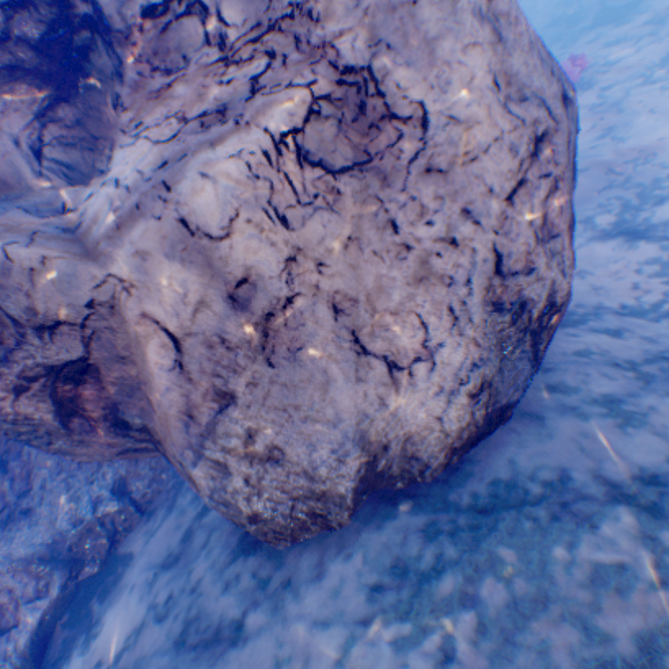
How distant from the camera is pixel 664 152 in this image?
28.6ft

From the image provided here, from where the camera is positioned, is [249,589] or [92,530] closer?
[249,589]

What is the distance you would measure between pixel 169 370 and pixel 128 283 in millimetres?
699

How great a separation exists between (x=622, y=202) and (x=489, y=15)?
529 centimetres

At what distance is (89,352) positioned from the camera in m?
4.07

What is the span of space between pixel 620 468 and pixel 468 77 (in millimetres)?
3024

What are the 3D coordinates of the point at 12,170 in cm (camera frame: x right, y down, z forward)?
(-303, -153, 466)

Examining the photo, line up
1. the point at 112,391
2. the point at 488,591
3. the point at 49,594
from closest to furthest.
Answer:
1. the point at 488,591
2. the point at 112,391
3. the point at 49,594

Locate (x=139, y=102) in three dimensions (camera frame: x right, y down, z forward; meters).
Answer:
(-1.62, -1.92, 4.20)

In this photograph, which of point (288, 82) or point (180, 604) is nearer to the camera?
point (288, 82)

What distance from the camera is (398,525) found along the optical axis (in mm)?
3891

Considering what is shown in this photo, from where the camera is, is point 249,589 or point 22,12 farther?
point 22,12

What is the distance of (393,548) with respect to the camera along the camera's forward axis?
376 centimetres

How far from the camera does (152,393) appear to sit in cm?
405

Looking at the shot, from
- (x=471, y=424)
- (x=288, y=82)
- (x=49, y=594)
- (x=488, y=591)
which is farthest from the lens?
(x=49, y=594)

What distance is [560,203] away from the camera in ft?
13.6

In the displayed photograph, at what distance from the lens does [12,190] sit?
4.77 meters

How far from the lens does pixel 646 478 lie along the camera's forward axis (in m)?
3.93

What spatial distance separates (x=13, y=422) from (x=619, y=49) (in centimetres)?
1351

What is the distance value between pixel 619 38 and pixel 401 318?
12.1m

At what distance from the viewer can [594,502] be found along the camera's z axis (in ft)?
12.5

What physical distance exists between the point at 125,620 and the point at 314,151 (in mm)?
4561

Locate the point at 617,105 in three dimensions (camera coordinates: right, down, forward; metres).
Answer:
(5.13, -4.20, 10.14)
